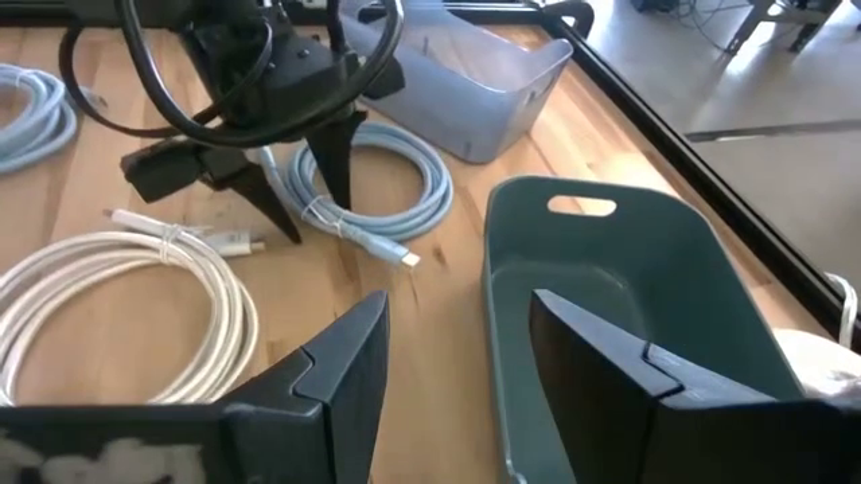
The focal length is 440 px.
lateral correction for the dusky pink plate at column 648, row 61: no dusky pink plate visible
